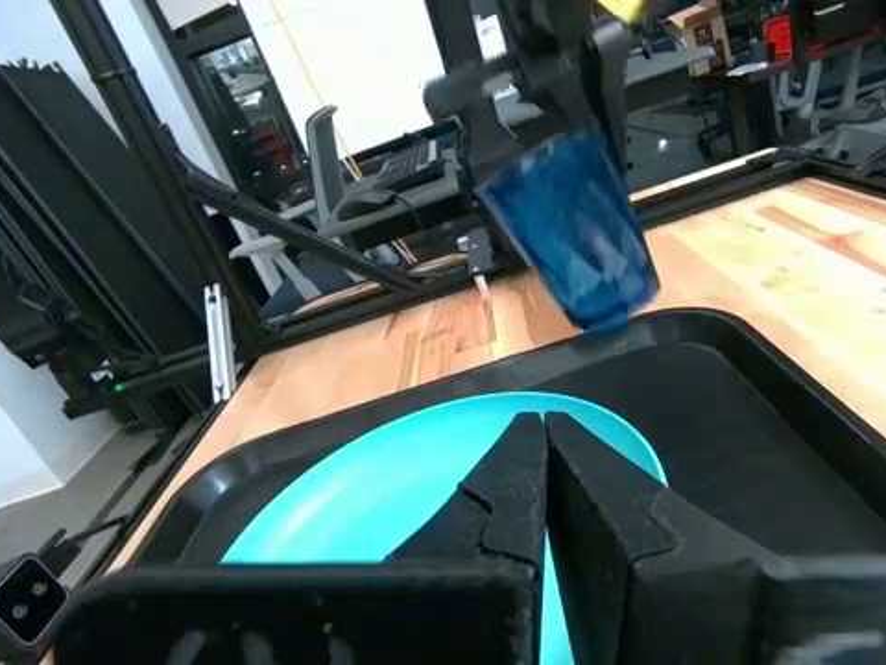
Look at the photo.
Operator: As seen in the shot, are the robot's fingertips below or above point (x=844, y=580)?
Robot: In the shot, the robot's fingertips are above point (x=844, y=580).
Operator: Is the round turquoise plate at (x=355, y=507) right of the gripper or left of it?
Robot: Confirmed: left.
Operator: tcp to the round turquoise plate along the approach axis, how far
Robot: Estimated 22.6 centimetres.
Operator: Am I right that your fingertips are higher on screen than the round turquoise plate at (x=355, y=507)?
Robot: Yes.
